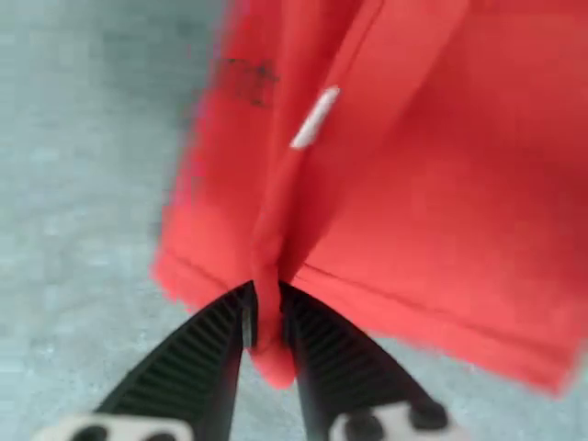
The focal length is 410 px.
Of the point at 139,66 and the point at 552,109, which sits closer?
the point at 552,109

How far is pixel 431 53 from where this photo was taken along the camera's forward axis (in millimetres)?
137

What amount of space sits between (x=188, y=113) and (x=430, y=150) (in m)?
0.096

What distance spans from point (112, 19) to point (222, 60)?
4.6 centimetres

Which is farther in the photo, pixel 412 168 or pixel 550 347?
pixel 550 347

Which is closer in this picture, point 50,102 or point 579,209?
point 579,209

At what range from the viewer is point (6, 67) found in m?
0.173

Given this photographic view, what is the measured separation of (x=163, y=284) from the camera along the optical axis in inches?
7.75

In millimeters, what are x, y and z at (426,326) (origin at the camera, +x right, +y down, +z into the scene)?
(60, 48, 188)

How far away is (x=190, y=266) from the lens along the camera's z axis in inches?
7.11

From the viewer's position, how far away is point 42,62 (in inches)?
6.71

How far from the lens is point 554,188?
15.0 cm

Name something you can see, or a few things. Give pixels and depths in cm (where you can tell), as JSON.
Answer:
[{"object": "red shirt", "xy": [395, 183], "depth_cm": 15.5}, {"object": "small white label", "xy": [314, 117]}]

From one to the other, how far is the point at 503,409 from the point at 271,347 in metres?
0.140

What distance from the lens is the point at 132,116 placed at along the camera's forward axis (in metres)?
0.173

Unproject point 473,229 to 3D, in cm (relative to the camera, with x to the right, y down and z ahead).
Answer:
(6.8, 0.3, 15.8)

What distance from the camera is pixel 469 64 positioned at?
0.138 m
